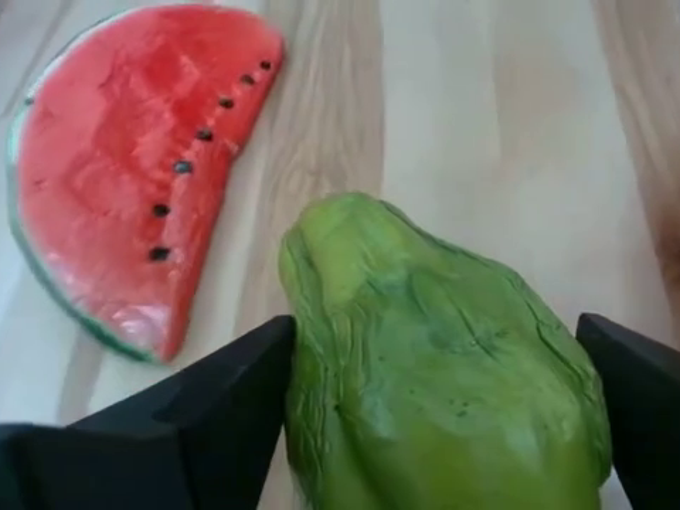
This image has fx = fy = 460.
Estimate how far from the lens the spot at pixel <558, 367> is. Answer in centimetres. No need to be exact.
8 cm
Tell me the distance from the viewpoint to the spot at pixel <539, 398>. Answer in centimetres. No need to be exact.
7 cm
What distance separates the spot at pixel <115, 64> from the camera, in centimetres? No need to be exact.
17 cm
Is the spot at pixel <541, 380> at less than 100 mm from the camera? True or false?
true
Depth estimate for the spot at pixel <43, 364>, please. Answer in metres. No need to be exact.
0.16 m
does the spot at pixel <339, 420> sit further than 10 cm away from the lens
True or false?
false
